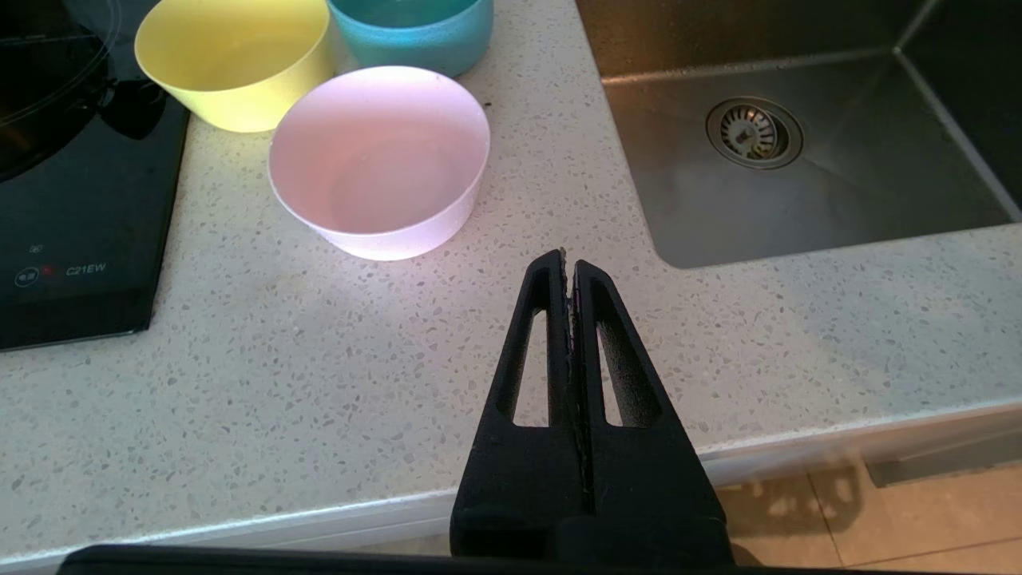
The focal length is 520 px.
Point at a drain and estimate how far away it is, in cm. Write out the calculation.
Position in the image: (754, 130)
Endpoints: (706, 123), (802, 142)
Span in the image = sqrt((802 - 706)^2 + (142 - 123)^2) = 98 px
Real span ≈ 11.9 cm
Distance from the camera = focal length * real span / span in the image = 520 * 11.9 / 98 = 63.1 cm
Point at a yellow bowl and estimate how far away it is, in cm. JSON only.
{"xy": [235, 54], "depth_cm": 36.4}
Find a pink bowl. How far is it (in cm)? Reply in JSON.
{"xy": [381, 138], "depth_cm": 32.1}
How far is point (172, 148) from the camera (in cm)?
33.7
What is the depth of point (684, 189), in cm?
60.5
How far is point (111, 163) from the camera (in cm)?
33.3
